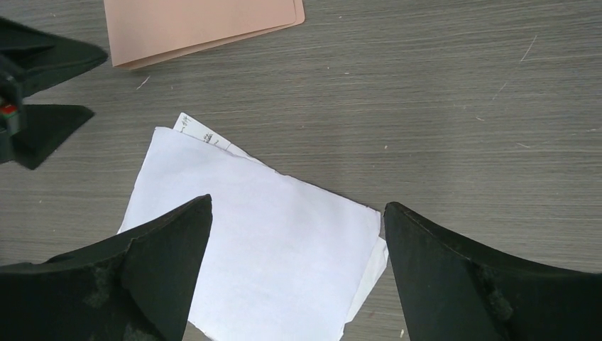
Is the fingertip distance to the folder located at (162, 30) shorter than 20 cm? No.
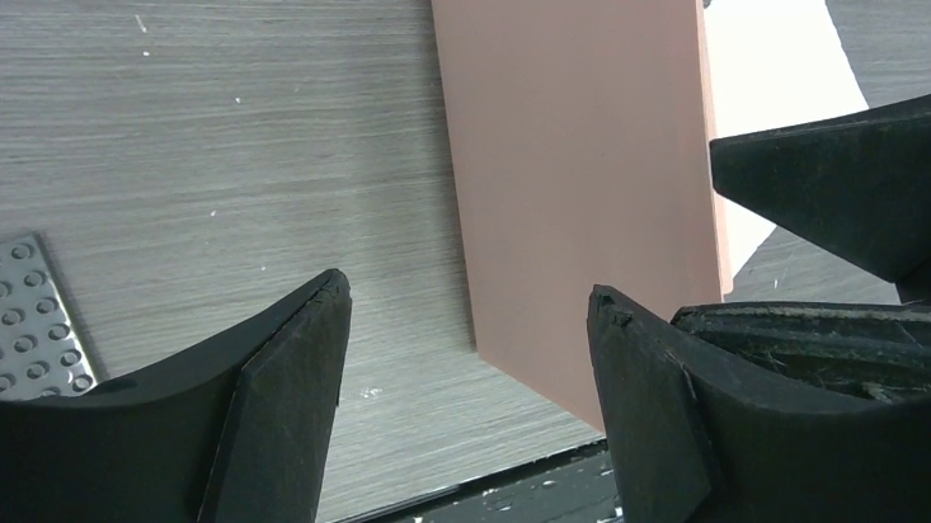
Is the fingertip distance to the grey studded plate located at (9, 319) shorter than 54 cm? Yes.
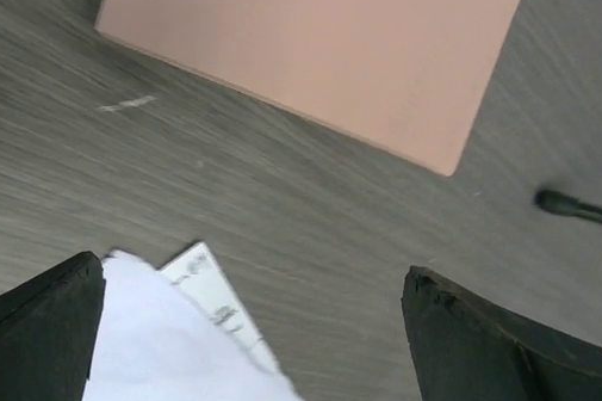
Is the fingertip distance to the pink cover located at (343, 19) shorter than 7 cm? No.
